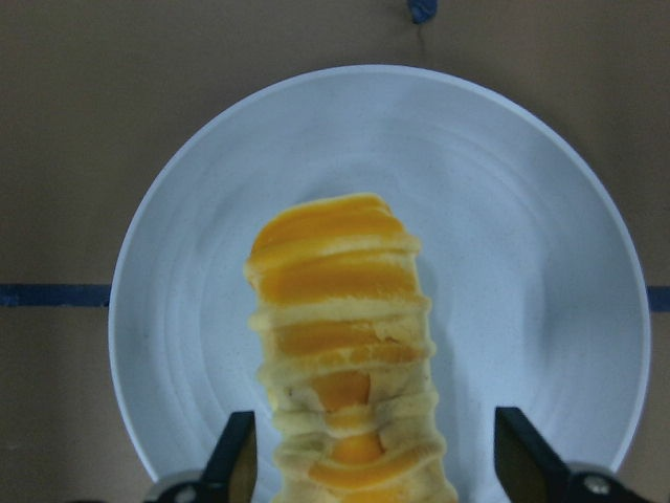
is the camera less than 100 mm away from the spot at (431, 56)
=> No.
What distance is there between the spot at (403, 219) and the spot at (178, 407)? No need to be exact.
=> Roughly 123 mm.
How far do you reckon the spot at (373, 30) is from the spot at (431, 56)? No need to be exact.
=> Roughly 27 mm.
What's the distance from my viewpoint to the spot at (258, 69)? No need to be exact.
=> Roughly 209 mm.
